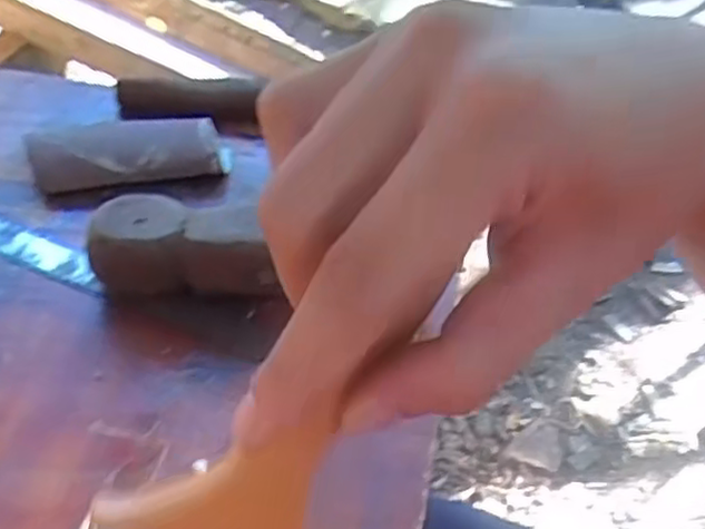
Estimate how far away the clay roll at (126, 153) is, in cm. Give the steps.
Endpoints: (28, 164), (221, 142)
Physical span ≈ 11.0 cm
Span in pixels = sqrt((221 - 28)^2 + (164 - 142)^2) = 194 px
Focal length ≈ 760 px
Depth = focal length * physical span / span in pixels = 760 * 11.0 / 194 = 43.1 cm
